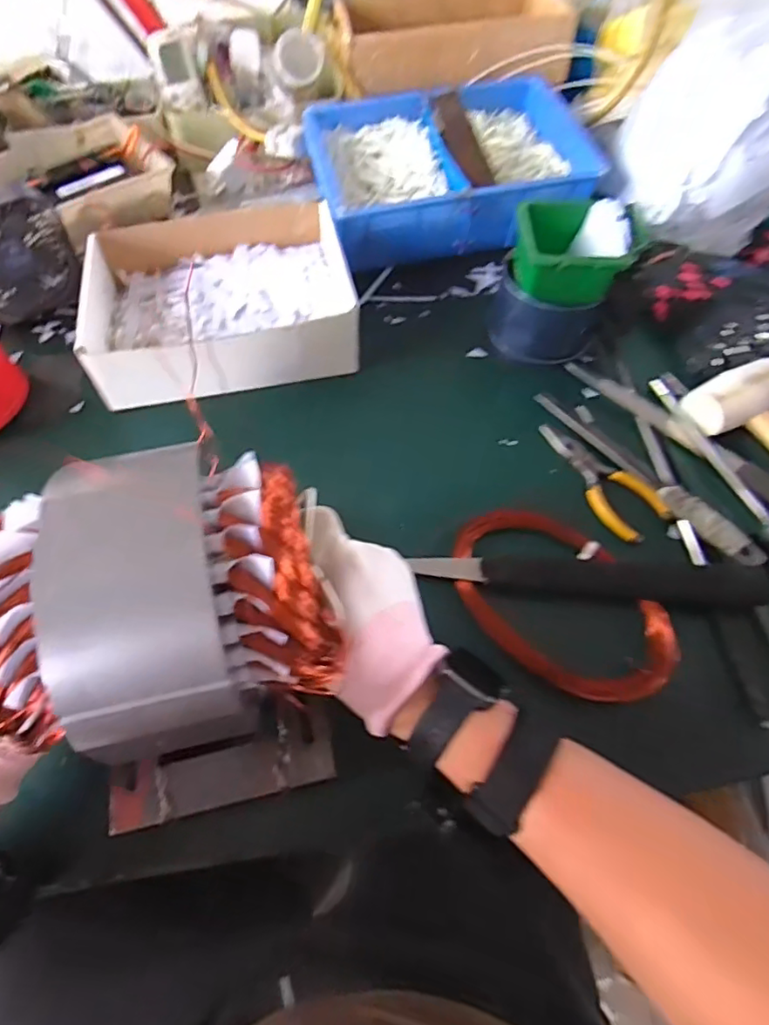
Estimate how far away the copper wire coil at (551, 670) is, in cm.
41.6
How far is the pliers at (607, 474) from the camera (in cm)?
47.2
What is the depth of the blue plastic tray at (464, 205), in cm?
65.9
